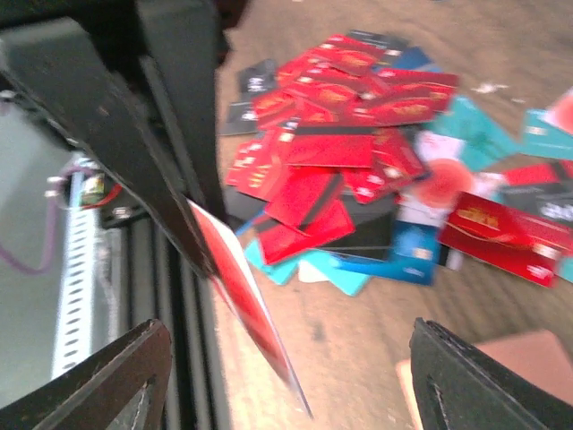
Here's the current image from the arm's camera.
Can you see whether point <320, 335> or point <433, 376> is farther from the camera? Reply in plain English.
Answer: Of the two, point <320, 335> and point <433, 376>, the farther is point <320, 335>.
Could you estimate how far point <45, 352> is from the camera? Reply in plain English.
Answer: Point <45, 352> has a depth from the camera of 35.0 cm.
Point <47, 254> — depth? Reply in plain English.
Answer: By my estimate, point <47, 254> is 41.5 cm from the camera.
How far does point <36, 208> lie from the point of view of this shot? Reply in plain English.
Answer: By my estimate, point <36, 208> is 46.3 cm from the camera.
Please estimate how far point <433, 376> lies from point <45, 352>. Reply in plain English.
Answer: A string stretched from point <433, 376> to point <45, 352> would measure 39.8 cm.
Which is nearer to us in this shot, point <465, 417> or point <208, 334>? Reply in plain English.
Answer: When point <465, 417> and point <208, 334> are compared by distance to the camera, the closer is point <465, 417>.
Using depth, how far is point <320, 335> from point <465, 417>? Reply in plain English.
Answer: In the real scene, point <320, 335> and point <465, 417> are separated by 21.9 cm, point to point.
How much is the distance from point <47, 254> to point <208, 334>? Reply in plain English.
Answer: The distance separating point <47, 254> and point <208, 334> is roughly 24.6 cm.
